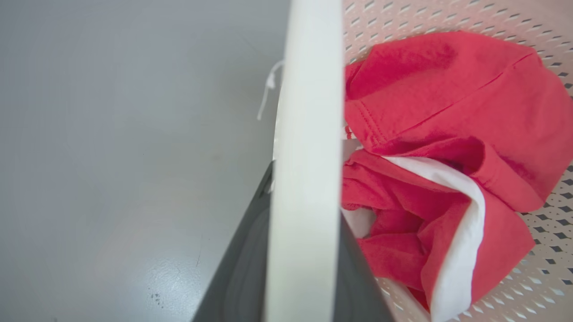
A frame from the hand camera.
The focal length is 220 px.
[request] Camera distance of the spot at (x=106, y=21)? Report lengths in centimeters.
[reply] roughly 22.9 cm
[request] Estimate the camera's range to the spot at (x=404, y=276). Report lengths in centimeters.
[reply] roughly 14.9 cm
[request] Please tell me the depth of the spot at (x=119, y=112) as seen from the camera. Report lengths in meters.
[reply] roughly 0.233 m
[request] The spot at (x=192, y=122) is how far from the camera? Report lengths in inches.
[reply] roughly 9.7 in
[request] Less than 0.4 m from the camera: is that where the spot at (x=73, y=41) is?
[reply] yes
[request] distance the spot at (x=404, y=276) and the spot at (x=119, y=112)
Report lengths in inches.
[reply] roughly 12.0 in
